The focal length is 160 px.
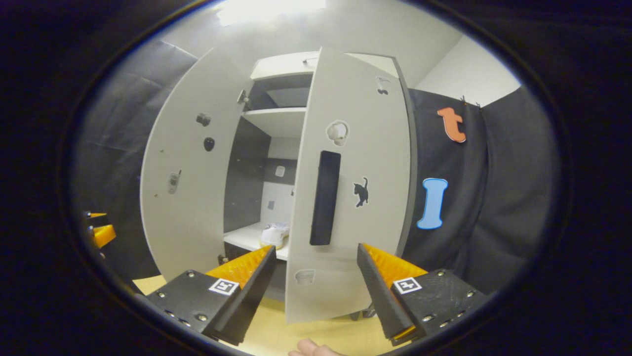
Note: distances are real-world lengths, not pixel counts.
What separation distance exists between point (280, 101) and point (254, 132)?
216mm

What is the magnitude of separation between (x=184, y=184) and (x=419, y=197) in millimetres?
962

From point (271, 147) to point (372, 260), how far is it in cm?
66.7

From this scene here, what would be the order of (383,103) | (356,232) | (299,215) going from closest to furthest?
(299,215)
(356,232)
(383,103)

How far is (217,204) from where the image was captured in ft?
1.23

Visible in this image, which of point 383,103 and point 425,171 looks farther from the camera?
point 425,171

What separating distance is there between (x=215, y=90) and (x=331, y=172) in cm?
38.2

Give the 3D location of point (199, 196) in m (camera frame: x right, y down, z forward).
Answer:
(-0.285, 0.040, 0.306)

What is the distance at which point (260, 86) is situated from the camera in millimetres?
471

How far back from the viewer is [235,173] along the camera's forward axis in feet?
1.53

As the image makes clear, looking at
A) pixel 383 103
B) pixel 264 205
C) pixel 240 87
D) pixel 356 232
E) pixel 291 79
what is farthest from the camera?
pixel 264 205

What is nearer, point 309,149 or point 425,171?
point 309,149

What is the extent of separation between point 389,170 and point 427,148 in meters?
0.67

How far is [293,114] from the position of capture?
0.43 meters

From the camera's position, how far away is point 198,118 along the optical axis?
26.1 centimetres

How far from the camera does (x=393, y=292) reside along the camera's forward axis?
62 millimetres

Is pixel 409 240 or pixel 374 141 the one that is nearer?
pixel 374 141

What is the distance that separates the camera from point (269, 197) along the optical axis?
670 millimetres

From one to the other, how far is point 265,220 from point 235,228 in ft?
0.62

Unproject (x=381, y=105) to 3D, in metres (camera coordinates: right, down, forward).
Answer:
(0.140, -0.190, 0.287)

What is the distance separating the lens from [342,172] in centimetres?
24.5

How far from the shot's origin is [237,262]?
99mm

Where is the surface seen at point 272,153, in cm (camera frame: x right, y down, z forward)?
(-19.8, -14.5, 67.4)
